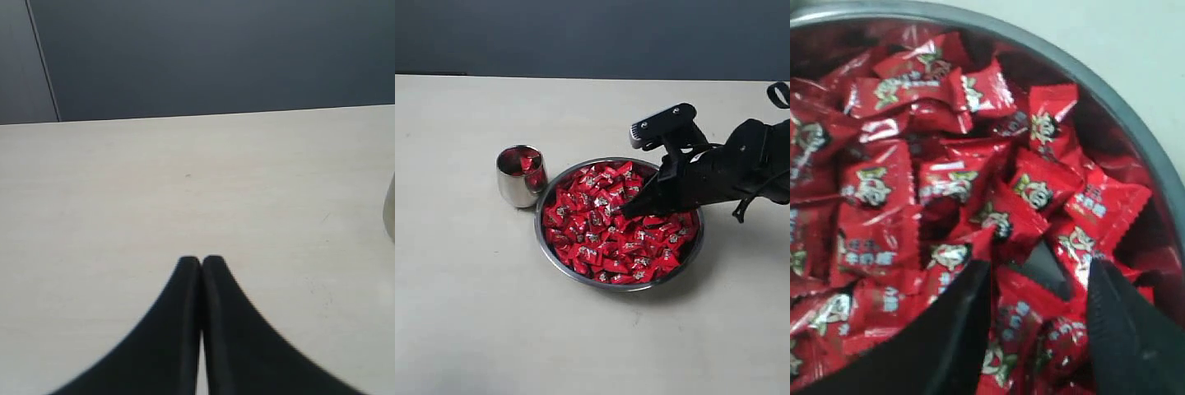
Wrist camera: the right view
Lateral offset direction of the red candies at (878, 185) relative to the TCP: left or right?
left
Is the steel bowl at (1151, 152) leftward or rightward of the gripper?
right
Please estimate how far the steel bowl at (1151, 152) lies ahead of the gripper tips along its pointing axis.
0.039m
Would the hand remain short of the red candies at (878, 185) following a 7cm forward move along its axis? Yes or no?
no
